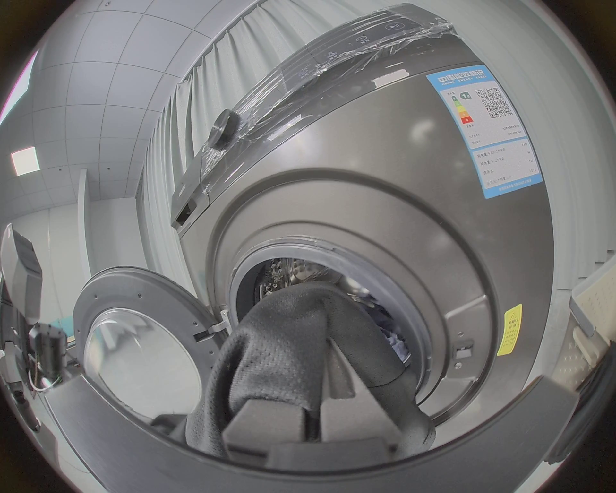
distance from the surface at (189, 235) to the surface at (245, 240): 18 cm
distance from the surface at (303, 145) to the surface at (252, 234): 13 cm
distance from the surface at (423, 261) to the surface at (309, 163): 13 cm
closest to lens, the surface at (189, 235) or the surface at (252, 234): The surface at (252, 234)
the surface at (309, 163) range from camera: 15 cm
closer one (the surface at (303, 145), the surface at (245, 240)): The surface at (303, 145)
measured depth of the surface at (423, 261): 12 cm
